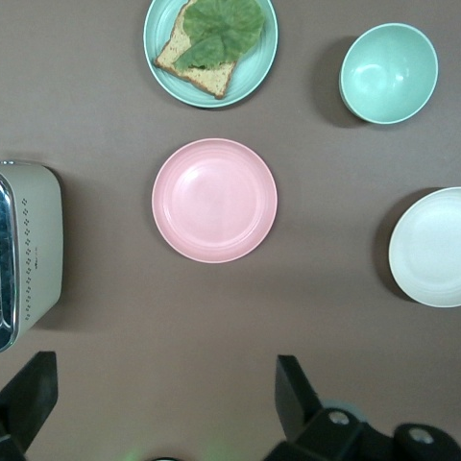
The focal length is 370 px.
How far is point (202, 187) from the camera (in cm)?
60.3
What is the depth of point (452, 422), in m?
0.664
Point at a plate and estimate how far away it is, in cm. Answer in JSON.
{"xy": [213, 201], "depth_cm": 60.6}
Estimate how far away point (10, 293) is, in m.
0.466
